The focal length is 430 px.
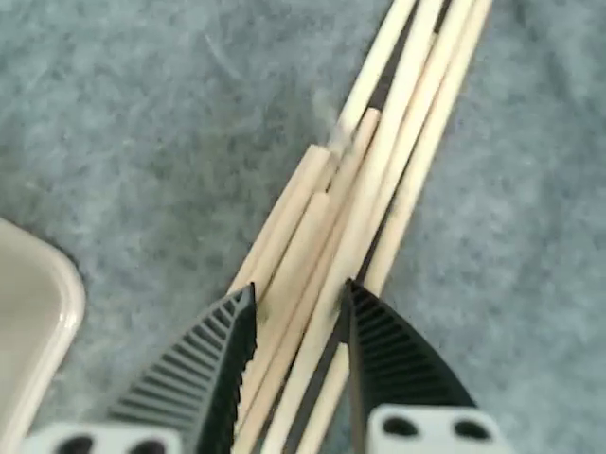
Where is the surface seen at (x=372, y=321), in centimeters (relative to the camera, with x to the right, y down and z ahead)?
(1.9, 2.5, 10.9)

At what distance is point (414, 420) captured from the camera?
7.3 centimetres

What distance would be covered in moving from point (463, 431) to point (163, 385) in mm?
58

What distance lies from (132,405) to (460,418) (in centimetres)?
6.1

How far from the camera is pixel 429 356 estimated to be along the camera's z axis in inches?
3.73

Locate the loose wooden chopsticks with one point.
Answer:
(379, 188)

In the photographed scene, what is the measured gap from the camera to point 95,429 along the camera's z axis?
0.243 feet

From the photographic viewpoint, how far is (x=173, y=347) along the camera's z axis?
99 mm

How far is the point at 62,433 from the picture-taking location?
0.237 ft

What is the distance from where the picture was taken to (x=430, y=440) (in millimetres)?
70

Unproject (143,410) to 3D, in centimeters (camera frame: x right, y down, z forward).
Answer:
(-2.9, 3.6, 8.3)

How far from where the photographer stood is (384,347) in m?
0.10

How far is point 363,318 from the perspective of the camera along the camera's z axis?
0.11 meters

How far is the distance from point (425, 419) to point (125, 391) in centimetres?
5.8
